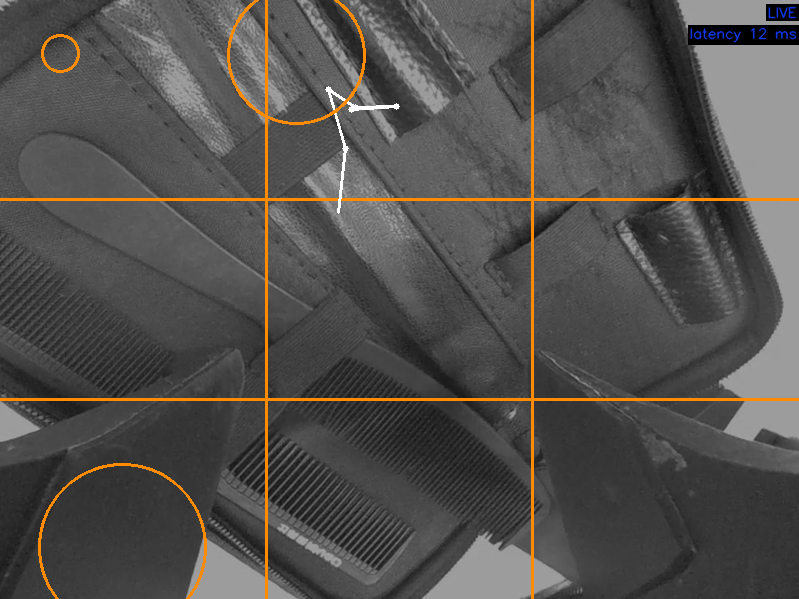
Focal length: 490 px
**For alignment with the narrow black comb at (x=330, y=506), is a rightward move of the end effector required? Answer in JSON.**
{"estimate": false}

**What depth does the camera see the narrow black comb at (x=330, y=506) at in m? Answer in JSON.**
{"estimate_m": 0.17}

